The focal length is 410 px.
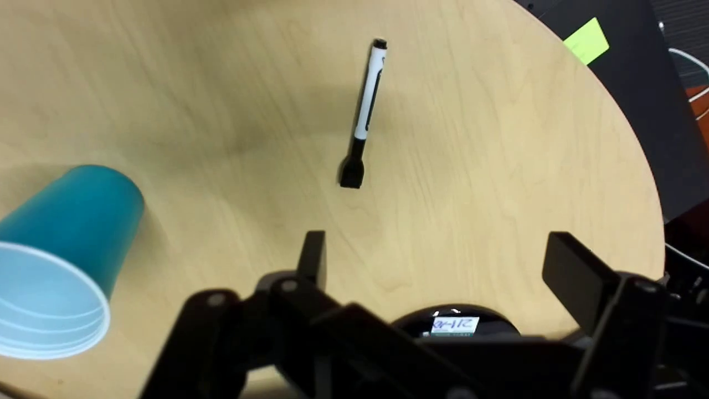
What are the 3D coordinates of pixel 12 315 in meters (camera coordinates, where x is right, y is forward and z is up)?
(-0.231, 0.272, -0.076)

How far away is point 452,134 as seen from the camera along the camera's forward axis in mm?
338

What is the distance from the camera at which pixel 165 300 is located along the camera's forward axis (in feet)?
1.33

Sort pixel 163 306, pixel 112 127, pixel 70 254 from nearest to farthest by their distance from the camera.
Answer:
pixel 70 254 → pixel 112 127 → pixel 163 306

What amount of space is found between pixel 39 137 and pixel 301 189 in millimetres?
198

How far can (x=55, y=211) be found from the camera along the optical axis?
258 mm

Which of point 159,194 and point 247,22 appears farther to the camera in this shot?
point 159,194

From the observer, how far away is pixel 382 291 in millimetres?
429

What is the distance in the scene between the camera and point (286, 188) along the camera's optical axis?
34.9cm

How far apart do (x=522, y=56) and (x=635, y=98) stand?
1.258 ft

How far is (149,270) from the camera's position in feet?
1.25

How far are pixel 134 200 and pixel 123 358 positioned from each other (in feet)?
0.76

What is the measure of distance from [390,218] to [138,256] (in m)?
0.23

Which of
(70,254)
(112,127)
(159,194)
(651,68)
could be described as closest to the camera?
(70,254)

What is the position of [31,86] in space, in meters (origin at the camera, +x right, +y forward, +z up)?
(-0.227, 0.284, 0.080)

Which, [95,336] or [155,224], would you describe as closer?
[95,336]

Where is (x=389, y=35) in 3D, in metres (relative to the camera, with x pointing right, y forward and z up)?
(0.023, 0.290, 0.118)

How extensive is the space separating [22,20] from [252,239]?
22.3cm

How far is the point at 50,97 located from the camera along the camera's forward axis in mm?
288

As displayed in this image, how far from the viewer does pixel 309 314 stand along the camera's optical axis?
10.0cm

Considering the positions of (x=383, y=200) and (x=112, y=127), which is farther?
(x=383, y=200)

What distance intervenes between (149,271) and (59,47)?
20.1cm

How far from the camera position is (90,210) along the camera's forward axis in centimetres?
27.4
